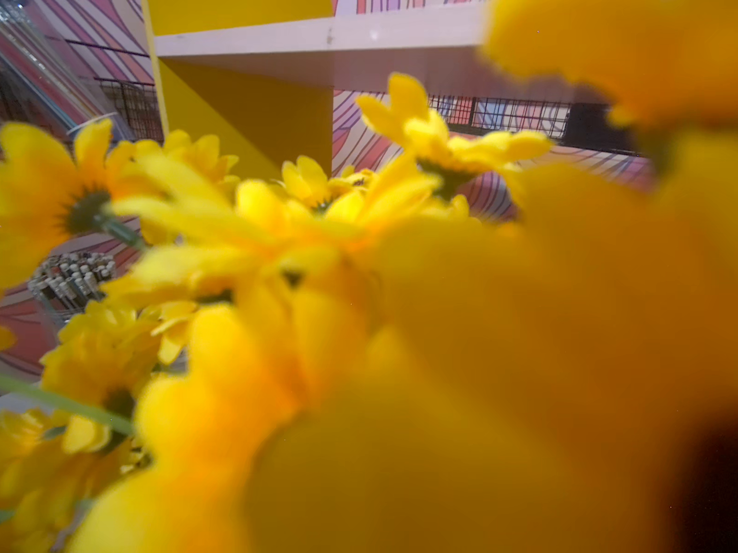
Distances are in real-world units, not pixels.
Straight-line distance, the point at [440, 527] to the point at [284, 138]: 39 centimeters.
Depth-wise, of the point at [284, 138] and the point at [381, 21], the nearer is the point at [381, 21].
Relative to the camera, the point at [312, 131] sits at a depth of 40 centimeters.
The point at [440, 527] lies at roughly 4 centimeters from the camera.
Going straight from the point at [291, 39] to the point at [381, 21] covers 6 centimeters.
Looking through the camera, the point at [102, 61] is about 47 centimeters away.
